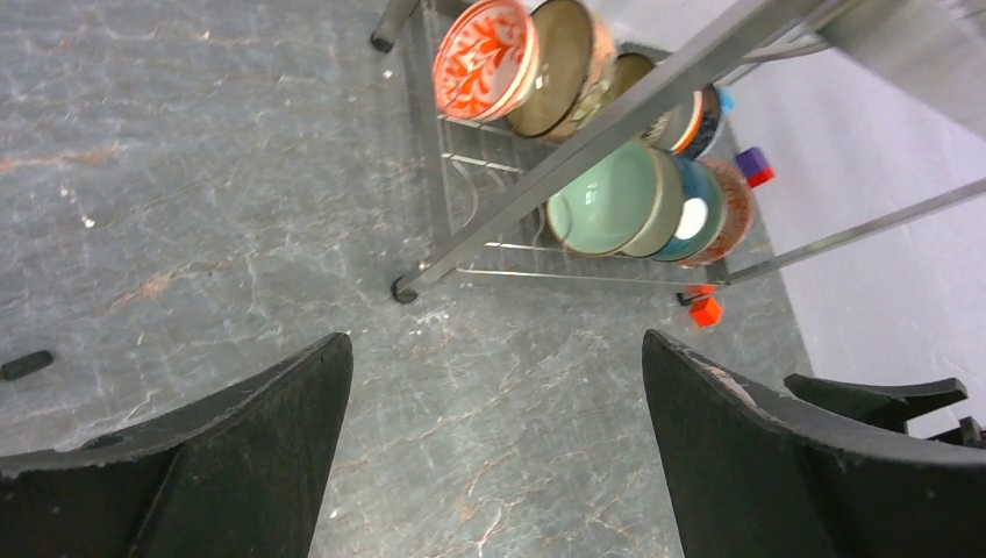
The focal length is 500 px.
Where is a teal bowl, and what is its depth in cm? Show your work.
Location: (600, 208)
Opposite edges: (562, 241), (657, 169)
Apparent size = √((657 - 562)² + (241 - 169)²) = 119 px
Physical size ≈ 11.2 cm
Distance from the camera = focal length × physical size / apparent size = 500 × 11.2 / 119 = 47.1 cm
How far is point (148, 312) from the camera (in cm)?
33.2
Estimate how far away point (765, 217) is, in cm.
85.2
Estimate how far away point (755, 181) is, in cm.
82.7
